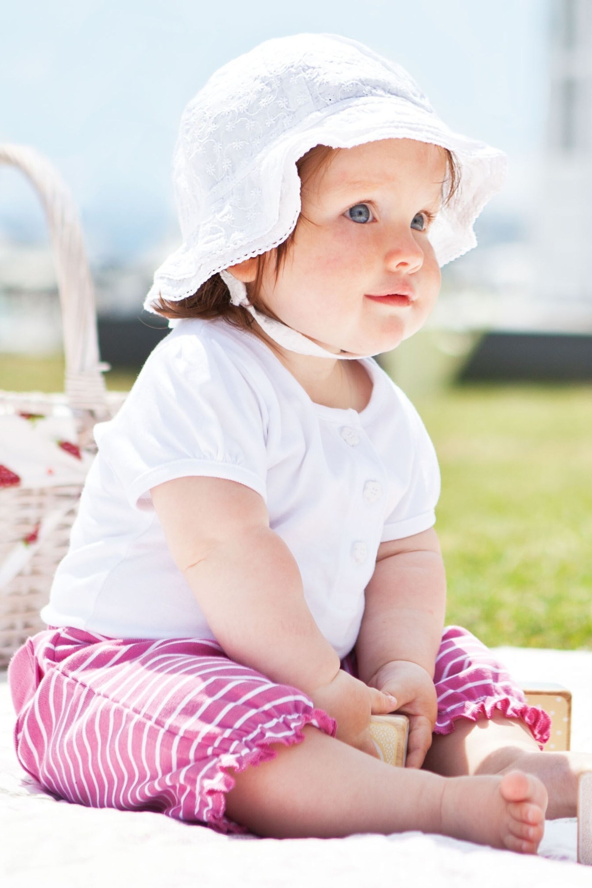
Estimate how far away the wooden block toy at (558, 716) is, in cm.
161.1
